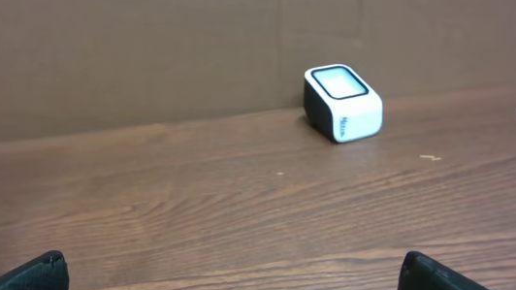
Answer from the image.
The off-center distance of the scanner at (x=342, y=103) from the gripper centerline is 17 cm to the right.
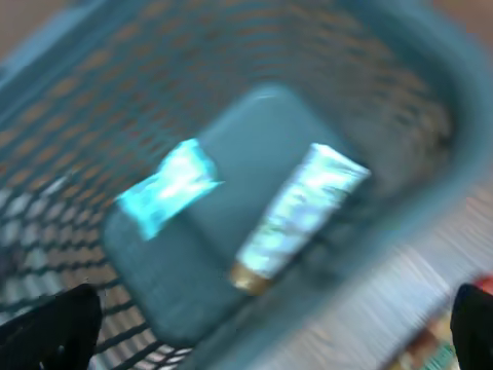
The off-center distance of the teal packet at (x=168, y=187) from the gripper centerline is 14 cm to the left.
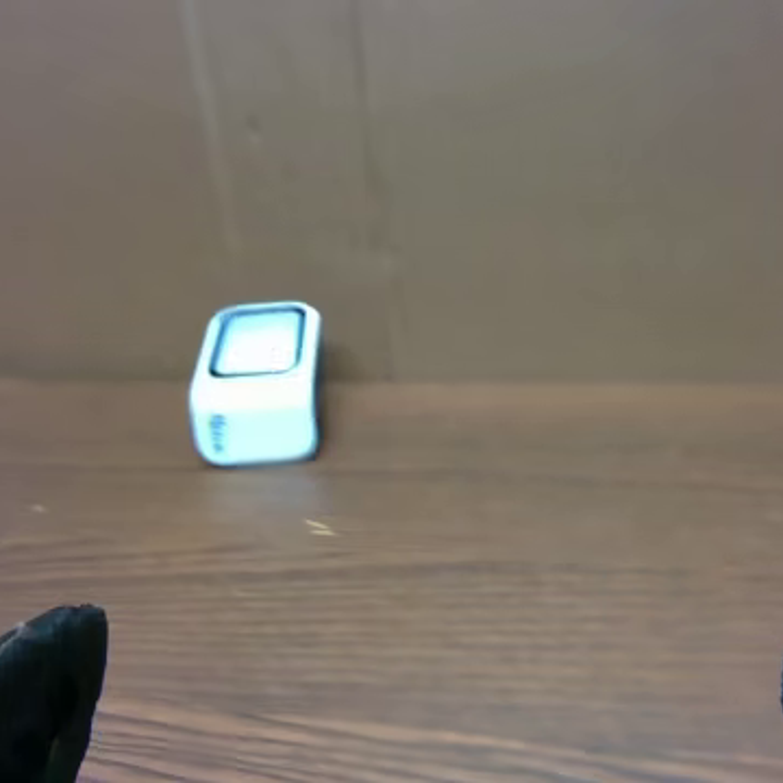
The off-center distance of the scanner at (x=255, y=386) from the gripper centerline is 14 cm to the left.
